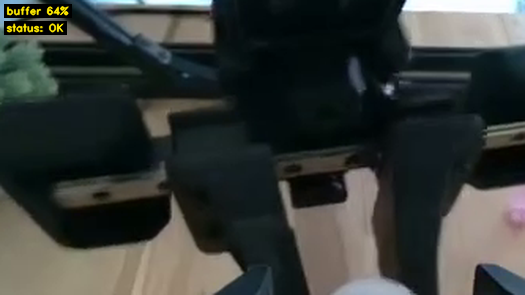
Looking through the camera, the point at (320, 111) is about 0.156 meters away.
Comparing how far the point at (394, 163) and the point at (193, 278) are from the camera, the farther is the point at (193, 278).
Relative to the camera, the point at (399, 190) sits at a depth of 0.145 meters.
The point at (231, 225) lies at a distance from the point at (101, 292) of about 0.283 meters.
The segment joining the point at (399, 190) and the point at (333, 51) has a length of 0.048 meters.
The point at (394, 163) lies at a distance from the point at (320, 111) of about 0.027 meters.
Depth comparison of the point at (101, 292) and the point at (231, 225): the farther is the point at (101, 292).
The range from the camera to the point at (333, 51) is 0.161 meters.
